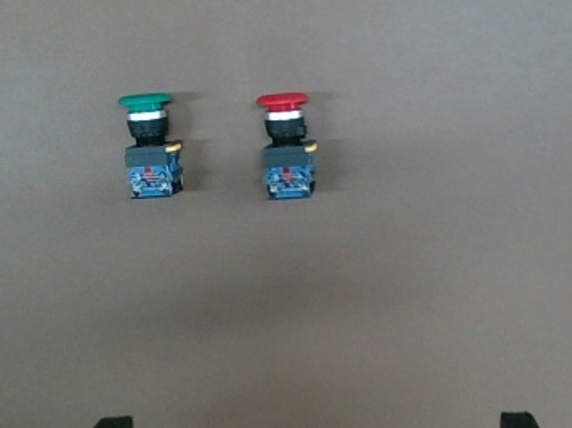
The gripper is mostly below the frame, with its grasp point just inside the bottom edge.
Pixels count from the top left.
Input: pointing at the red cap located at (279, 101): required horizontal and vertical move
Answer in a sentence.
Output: The move is 4.4 centimetres to the left and 9.7 centimetres up.
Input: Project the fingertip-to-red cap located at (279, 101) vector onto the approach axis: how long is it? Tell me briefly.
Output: The red cap located at (279, 101): 30.1 centimetres.
